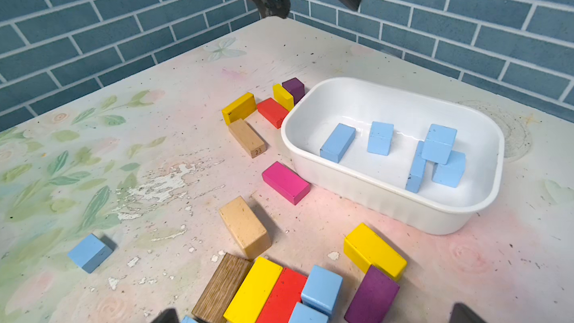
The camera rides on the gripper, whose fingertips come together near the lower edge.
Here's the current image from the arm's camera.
Between the blue block near (91,252) and the white tub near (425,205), the closer to the fingers is the white tub.
Measured left/right from the fingertips, the yellow block near (246,306) sits 0.06 m left.
